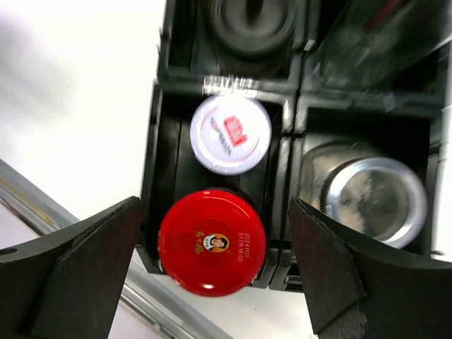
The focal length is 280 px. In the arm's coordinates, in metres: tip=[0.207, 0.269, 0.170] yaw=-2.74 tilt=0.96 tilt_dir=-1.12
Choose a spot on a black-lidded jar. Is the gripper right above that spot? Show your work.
Black-lidded jar: pixel (253, 21)
Spot straight below the gripper: (217, 203)
Offset right in the image ≈ 0.022 m
Offset up in the image ≈ 0.131 m
Image right, in the arm's axes = (cos(yaw), sin(yaw)) = (cos(-2.74), sin(-2.74)) = (-0.920, -0.391)
Image up, in the arm's axes = (-sin(yaw), cos(yaw)) = (0.391, -0.920)
Move = offset right × image right + offset up × image up = 0.022 × (-0.920, -0.391) + 0.131 × (0.391, -0.920) = (0.031, -0.129) m
New position = tip + move = (0.207, 0.269) + (0.031, -0.129) = (0.238, 0.140) m
Distance to move = √(0.031² + (-0.129)²) = 0.133 m
Lined up (within 0.02 m)? 0.133 ≥ 0.02, so no
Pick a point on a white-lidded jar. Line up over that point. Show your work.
White-lidded jar: pixel (231, 134)
Spot straight below the gripper: (217, 203)
Offset right in the image ≈ 0.006 m
Offset up in the image ≈ 0.051 m
Image right, in the arm's axes = (cos(yaw), sin(yaw)) = (cos(-2.74), sin(-2.74)) = (-0.920, -0.391)
Image up, in the arm's axes = (-sin(yaw), cos(yaw)) = (0.391, -0.920)
Move = offset right × image right + offset up × image up = 0.006 × (-0.920, -0.391) + 0.051 × (0.391, -0.920) = (0.014, -0.049) m
New position = tip + move = (0.207, 0.269) + (0.014, -0.049) = (0.221, 0.220) m
Distance to move = √(0.014² + (-0.049)²) = 0.051 m
Lined up before moving (within 0.02 m)? 0.051 ≥ 0.02, so no
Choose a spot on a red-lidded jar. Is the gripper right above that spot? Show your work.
Red-lidded jar: pixel (212, 241)
Spot straight below the gripper: (217, 203)
Offset right in the image ≈ -0.003 m
Offset up in the image ≈ -0.024 m
Image right, in the arm's axes = (cos(yaw), sin(yaw)) = (cos(-2.74), sin(-2.74)) = (-0.920, -0.391)
Image up, in the arm's axes = (-sin(yaw), cos(yaw)) = (0.391, -0.920)
Move = offset right × image right + offset up × image up = -0.003 × (-0.920, -0.391) + (-0.024) × (0.391, -0.920) = (-0.007, 0.023) m
New position = tip + move = (0.207, 0.269) + (-0.007, 0.023) = (0.200, 0.292) m
Distance to move = √((-0.007)² + 0.023²) = 0.024 m
Lined up (within 0.02 m)? 0.024 ≥ 0.02, so no
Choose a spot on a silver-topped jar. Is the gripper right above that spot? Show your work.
Silver-topped jar: pixel (374, 190)
Spot straight below the gripper: (217, 203)
Offset right in the image ≈ 0.109 m
Offset up in the image ≈ 0.009 m
Image right, in the arm's axes = (cos(yaw), sin(yaw)) = (cos(-2.74), sin(-2.74)) = (-0.920, -0.391)
Image up, in the arm's axes = (-sin(yaw), cos(yaw)) = (0.391, -0.920)
Move = offset right × image right + offset up × image up = 0.109 × (-0.920, -0.391) + 0.009 × (0.391, -0.920) = (-0.097, -0.051) m
New position = tip + move = (0.207, 0.269) + (-0.097, -0.051) = (0.110, 0.218) m
Distance to move = √((-0.097)² + (-0.051)²) = 0.110 m
Lined up (within 0.02 m)? 0.110 ≥ 0.02, so no
